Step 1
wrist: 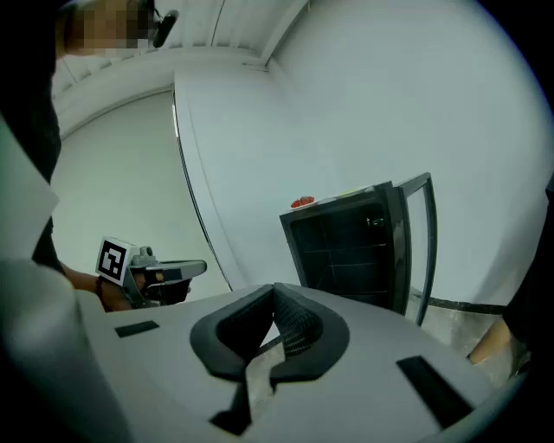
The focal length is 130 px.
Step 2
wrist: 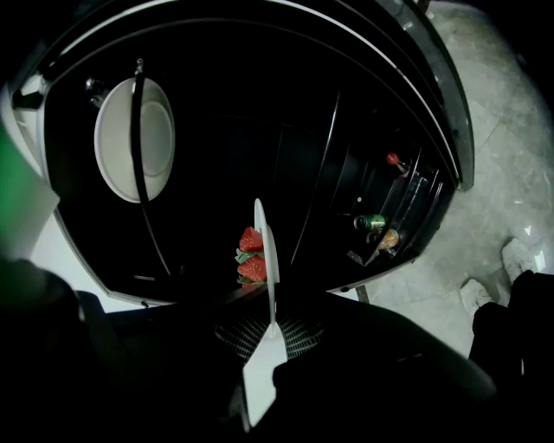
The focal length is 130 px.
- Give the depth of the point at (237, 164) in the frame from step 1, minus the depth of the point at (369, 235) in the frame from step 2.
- 48.2 centimetres.
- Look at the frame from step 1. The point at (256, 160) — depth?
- About 92.1 centimetres.
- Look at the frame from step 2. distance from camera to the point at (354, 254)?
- About 32.5 centimetres.
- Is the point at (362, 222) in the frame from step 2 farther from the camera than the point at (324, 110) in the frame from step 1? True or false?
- False.
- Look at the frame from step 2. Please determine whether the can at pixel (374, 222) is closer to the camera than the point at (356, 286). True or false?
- False.
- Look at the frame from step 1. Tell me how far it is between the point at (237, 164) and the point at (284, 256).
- About 75.3 centimetres.
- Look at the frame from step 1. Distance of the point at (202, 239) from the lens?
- About 77.0 centimetres.
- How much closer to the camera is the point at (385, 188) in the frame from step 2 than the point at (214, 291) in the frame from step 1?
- 35.5 centimetres.
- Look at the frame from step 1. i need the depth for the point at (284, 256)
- About 97.0 centimetres.
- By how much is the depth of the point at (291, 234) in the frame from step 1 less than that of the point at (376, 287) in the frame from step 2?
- 13.5 centimetres.
